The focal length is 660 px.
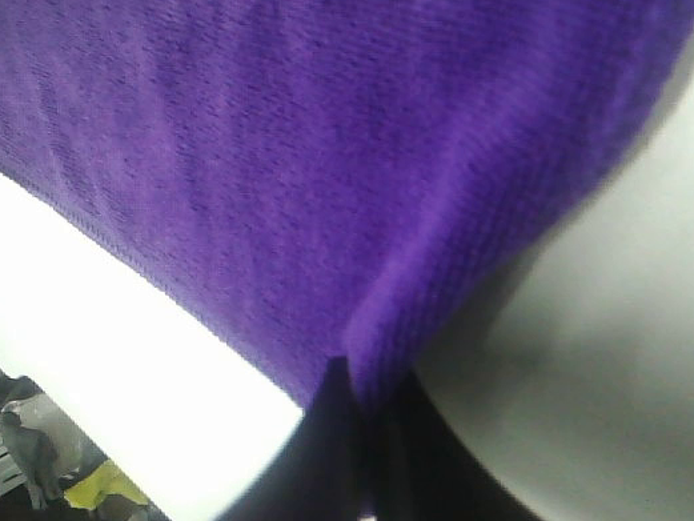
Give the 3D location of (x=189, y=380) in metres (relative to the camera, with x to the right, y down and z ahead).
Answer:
(-0.046, 0.035, 0.201)

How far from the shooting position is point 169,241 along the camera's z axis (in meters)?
0.173

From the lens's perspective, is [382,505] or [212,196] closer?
[382,505]

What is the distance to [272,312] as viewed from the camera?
0.491ft

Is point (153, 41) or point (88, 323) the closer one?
point (153, 41)

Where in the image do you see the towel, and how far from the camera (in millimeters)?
(275, 107), 131 millimeters

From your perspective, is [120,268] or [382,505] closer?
[382,505]

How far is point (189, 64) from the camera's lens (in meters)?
0.146

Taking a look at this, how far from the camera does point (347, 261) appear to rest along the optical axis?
12.8 centimetres

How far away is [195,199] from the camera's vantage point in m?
0.159

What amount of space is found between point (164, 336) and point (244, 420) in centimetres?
3.6

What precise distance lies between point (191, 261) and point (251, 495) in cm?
9.9

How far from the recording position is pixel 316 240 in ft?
0.439

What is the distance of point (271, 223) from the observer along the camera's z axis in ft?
0.467

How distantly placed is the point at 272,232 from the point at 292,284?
1.2 centimetres

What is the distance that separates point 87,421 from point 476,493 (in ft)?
0.786

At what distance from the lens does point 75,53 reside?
7.03 inches

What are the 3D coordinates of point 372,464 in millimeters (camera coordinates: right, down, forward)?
(4, 31, 104)
